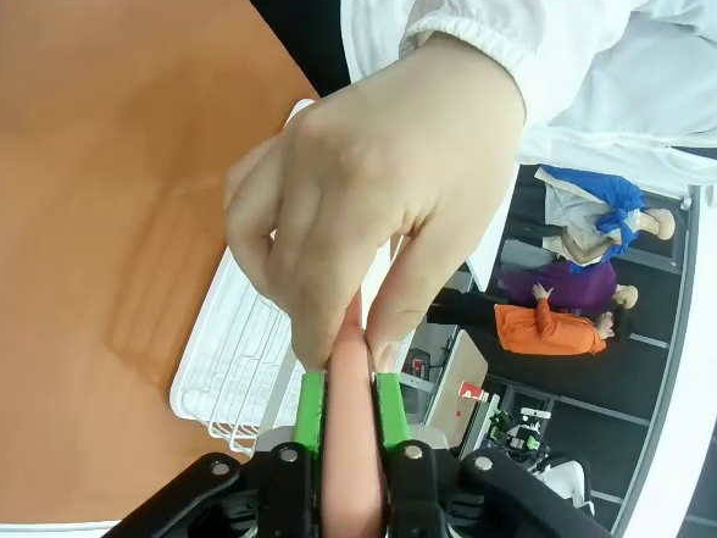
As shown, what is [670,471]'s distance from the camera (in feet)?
11.134

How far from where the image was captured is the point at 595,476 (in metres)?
3.805

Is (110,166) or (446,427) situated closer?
(110,166)

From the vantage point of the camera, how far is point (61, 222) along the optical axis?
0.305 meters

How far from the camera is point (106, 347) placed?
368 mm

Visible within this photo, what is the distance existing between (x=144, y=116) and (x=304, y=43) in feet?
1.006

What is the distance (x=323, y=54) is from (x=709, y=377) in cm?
490.2

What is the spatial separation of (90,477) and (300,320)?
36.5cm

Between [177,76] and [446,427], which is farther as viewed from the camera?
[446,427]

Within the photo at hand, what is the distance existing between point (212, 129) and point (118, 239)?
5.95 inches

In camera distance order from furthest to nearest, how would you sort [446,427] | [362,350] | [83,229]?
[446,427]
[83,229]
[362,350]

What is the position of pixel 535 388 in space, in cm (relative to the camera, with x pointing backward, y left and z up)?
(-437.8, -191.1, -126.9)

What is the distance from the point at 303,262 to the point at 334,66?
0.519 metres

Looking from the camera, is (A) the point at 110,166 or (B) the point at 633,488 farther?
(B) the point at 633,488

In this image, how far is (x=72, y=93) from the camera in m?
0.284

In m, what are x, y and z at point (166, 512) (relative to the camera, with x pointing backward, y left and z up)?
(-0.088, 0.046, -0.058)

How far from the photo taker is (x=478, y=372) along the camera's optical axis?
8.138 feet

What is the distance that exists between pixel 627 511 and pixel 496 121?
4979mm

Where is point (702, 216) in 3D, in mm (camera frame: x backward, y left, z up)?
(-3834, -3823, 609)

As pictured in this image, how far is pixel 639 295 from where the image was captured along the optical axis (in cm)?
418.1

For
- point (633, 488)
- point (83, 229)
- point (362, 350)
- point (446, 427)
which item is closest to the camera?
point (362, 350)

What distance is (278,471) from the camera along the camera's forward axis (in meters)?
0.107

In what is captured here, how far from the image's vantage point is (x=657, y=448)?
139.08 inches
